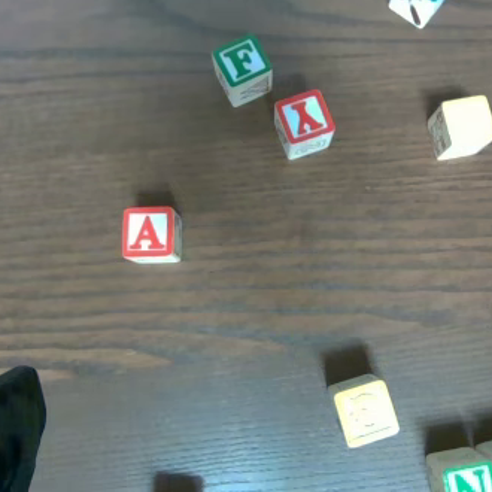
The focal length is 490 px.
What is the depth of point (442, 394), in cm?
30.2
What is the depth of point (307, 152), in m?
0.324
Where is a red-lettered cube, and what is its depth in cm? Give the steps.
Location: (152, 240)
Edges: (123, 235), (181, 235)
Apparent size = 181 - 123 = 58 px
Physical size: about 3.4 cm
Depth = focal length * physical size / apparent size = 490 * 3.4 / 58 = 28.7 cm
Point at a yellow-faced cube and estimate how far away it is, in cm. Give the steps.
Location: (361, 394)
Edges: (355, 379), (375, 440)
Apparent size = sqrt((375 - 355)^2 + (440 - 379)^2) = 64 px
Physical size: about 3.4 cm
Depth = focal length * physical size / apparent size = 490 * 3.4 / 64 = 26.0 cm
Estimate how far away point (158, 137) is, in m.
0.330
